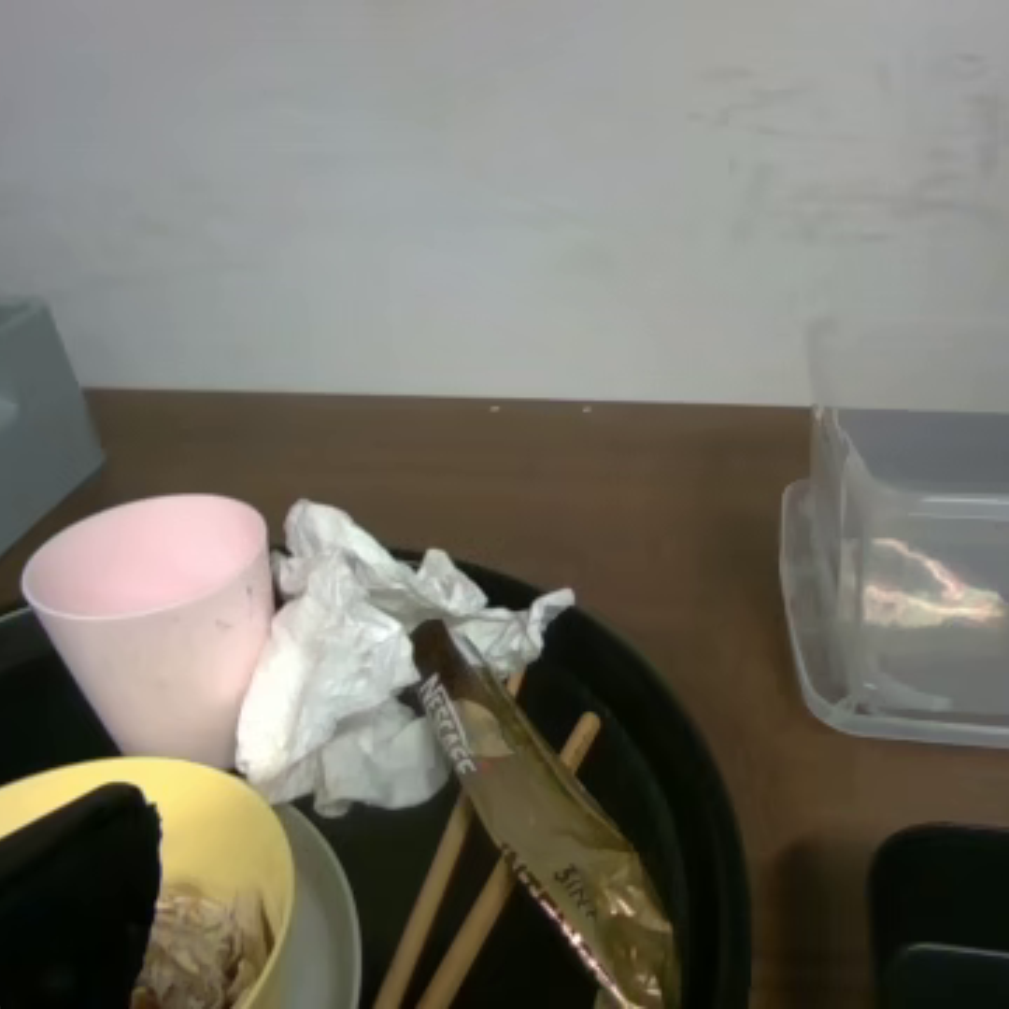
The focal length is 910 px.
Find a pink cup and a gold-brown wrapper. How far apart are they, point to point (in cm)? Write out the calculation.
Pink cup: at (149, 578), depth ≈ 33.4 cm
Gold-brown wrapper: at (567, 850), depth ≈ 26.7 cm
Gap across the image ≈ 17.2 cm
Depth gap = 33.4 − 26.7 = 6.7 cm
Total distance = √(gap across the image² + depth gap²) = √(17.2² + 6.7²) = 18.5 cm
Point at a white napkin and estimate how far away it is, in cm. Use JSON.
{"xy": [334, 741], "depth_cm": 31.3}
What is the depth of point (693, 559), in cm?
45.8
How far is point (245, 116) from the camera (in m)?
0.57
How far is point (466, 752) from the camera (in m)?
0.30
